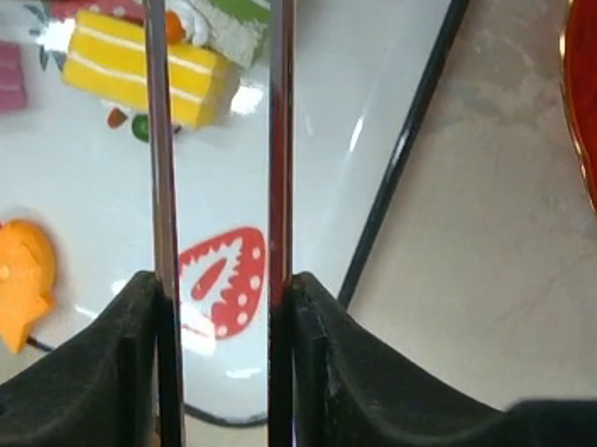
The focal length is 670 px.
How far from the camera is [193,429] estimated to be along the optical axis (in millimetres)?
336

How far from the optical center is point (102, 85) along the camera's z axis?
27.4 cm

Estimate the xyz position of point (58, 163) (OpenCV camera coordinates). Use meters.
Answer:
(-0.117, -0.029, 0.312)

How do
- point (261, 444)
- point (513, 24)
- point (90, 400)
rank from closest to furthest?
point (90, 400)
point (513, 24)
point (261, 444)

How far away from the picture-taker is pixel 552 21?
27.6cm

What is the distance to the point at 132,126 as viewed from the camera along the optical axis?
285 mm

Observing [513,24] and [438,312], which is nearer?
[513,24]

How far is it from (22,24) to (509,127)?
0.225 meters

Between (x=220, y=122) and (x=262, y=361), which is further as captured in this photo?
(x=262, y=361)

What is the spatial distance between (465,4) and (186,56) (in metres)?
0.112

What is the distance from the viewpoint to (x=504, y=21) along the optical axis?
27.9 centimetres

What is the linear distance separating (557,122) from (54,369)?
249 millimetres

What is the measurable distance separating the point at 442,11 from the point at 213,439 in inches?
9.00

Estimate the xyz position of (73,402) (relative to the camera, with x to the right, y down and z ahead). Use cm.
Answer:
(-2.6, 2.1, 7.5)

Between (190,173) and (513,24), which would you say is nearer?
(513,24)

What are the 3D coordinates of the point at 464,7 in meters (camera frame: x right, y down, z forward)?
(0.064, -0.084, 0.265)

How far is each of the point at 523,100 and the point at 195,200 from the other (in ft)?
0.486

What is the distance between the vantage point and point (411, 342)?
31.2 centimetres

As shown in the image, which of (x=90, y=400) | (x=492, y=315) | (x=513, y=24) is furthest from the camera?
(x=492, y=315)

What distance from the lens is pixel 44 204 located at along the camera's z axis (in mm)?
318

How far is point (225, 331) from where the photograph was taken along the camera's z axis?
0.318 metres

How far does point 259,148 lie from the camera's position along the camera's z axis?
0.298 m

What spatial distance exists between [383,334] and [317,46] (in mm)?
133
